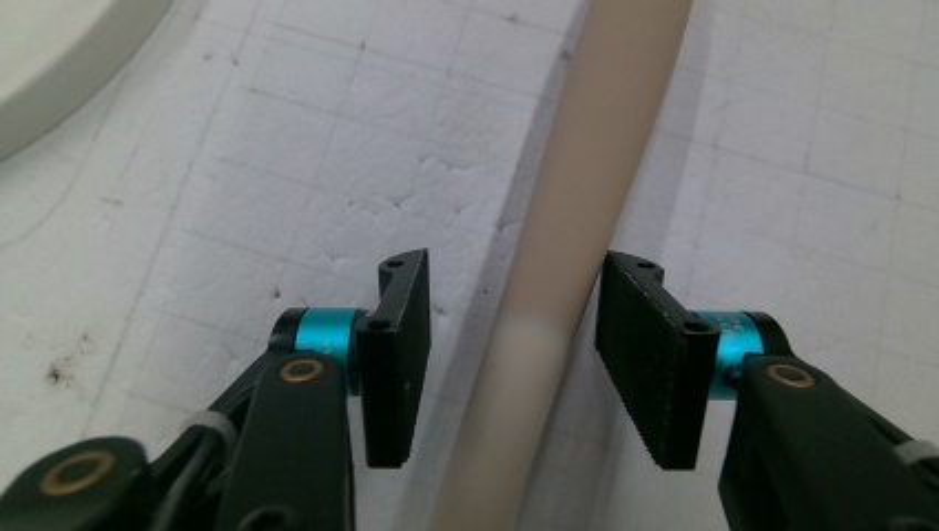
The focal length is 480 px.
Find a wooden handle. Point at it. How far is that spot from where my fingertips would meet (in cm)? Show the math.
Where the fingertips would meet: pixel (510, 297), depth ≈ 11.4 cm
Wooden handle: pixel (634, 27), depth ≈ 9.1 cm
Forward = object depth - fingertip depth = 9.1 - 11.4 = -2.3 cm
Right of the fingertips ≈ 2.2 cm
Down from the fingertips ≈ -5.3 cm
Distance = √(forward² + right² + down²) = √((-2.3)² + 2.2² + (-5.3)²) = 6.2 cm
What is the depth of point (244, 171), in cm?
11.9
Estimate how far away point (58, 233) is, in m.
0.116
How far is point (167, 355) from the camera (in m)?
0.112
